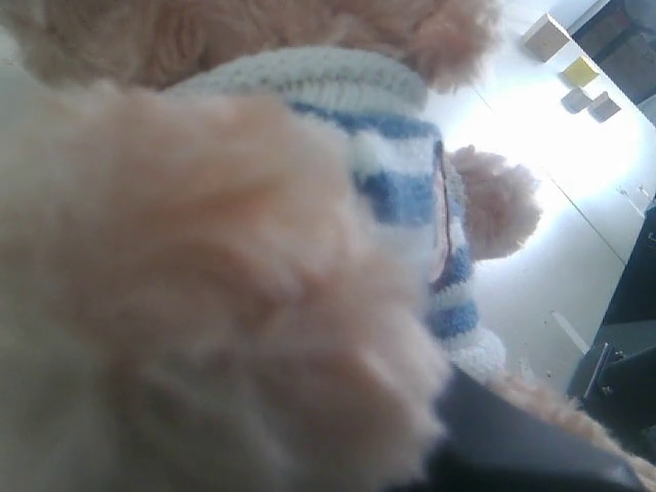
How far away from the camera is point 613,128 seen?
4.158ft

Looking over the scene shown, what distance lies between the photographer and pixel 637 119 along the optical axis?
1.527m

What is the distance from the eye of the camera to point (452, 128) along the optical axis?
0.698 meters

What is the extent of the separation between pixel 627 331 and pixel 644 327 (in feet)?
0.174

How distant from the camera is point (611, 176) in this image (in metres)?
0.994

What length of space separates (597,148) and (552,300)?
25.12 inches

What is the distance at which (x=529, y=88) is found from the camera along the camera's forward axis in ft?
3.442

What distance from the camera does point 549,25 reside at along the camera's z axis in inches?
51.28

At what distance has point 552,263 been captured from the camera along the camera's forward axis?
0.620 m

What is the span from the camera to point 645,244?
86.2 cm

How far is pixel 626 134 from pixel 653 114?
0.764 meters

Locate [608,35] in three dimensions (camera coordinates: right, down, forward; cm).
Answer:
(110.9, -73.8, 200.2)

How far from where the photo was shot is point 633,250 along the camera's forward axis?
81.4 centimetres

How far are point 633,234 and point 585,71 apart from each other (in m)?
0.694

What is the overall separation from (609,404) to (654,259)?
0.490m

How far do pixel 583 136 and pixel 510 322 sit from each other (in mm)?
727

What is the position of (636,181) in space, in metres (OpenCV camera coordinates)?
(0.656, -0.087, 1.079)

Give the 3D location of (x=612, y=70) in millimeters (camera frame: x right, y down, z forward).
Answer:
(1162, -621, 2068)
